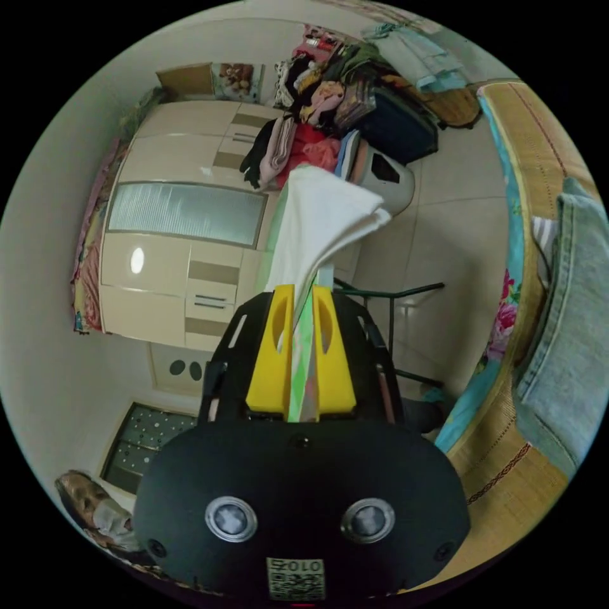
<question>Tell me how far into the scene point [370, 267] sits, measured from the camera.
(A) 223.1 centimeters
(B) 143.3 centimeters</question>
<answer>B</answer>
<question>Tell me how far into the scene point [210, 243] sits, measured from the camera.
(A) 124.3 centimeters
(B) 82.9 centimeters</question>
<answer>A</answer>
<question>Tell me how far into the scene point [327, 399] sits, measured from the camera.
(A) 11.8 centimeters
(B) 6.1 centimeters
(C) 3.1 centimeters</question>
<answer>B</answer>
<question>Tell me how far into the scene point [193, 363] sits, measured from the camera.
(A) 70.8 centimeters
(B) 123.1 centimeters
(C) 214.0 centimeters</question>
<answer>C</answer>
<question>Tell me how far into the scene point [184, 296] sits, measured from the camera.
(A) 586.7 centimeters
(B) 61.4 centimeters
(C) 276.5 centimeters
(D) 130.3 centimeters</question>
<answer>D</answer>
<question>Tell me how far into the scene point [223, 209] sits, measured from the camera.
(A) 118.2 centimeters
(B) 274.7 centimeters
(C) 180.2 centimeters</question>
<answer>A</answer>
